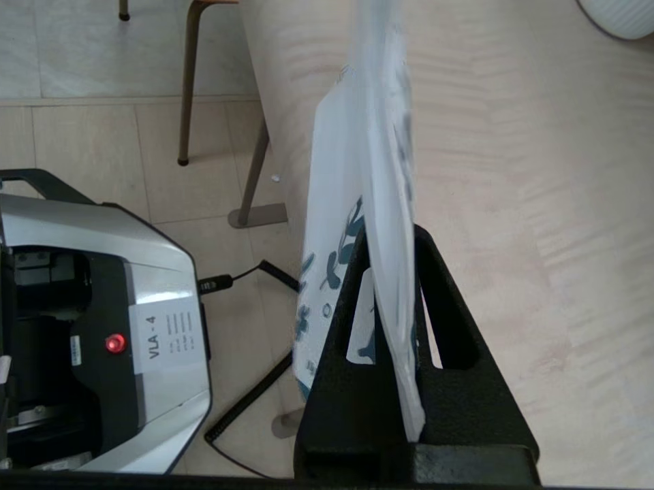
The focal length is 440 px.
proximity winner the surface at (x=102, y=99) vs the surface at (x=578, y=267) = The surface at (x=578, y=267).
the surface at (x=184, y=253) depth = 72.4 cm.
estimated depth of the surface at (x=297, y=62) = 27.3 cm.
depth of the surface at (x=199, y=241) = 98.6 cm.
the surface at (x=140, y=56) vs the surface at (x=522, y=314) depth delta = 84.7 cm.
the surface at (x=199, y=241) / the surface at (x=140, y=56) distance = 49.9 cm.
